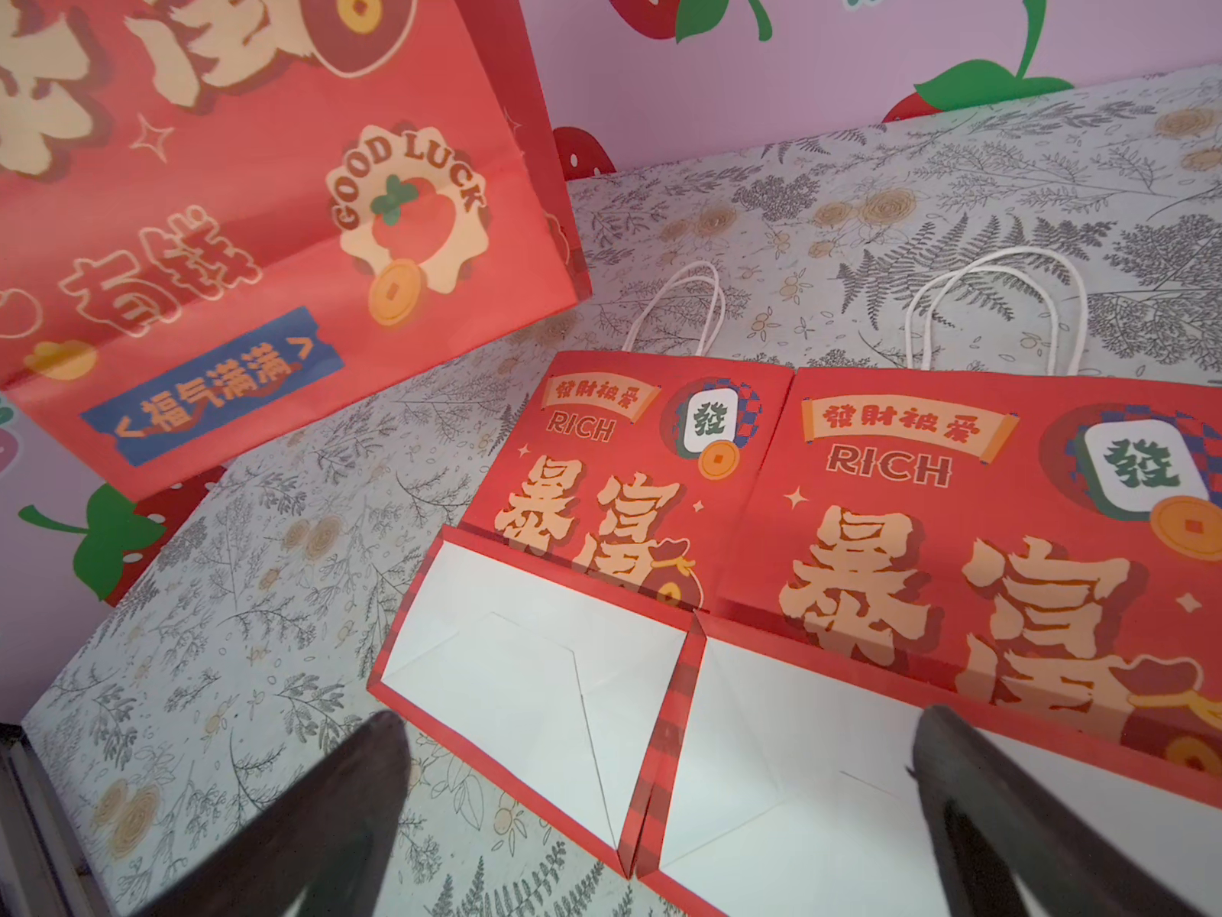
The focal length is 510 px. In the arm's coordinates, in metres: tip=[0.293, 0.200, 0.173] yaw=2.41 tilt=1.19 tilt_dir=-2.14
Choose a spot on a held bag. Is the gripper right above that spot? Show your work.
Held bag: at (211, 199)
Spot straight below the gripper: (806, 833)
Offset right in the picture ≈ -0.134 m
Offset up in the picture ≈ 0.149 m
Picture right, in the arm's axes = (cos(yaw), sin(yaw)) = (cos(2.41), sin(2.41)) = (-0.744, 0.668)
Picture up, in the arm's axes = (-sin(yaw), cos(yaw)) = (-0.668, -0.744)
Move = offset right × picture right + offset up × picture up = -0.134 × (-0.744, 0.668) + 0.149 × (-0.668, -0.744) = (0.000, -0.200) m
Goal = tip + move = (0.293, 0.200) + (0.000, -0.200) = (0.293, 0.000) m
Distance to move = √(0.000² + (-0.200)²) = 0.200 m
Lined up (within 0.02 m)? 0.200 ≥ 0.02, so no
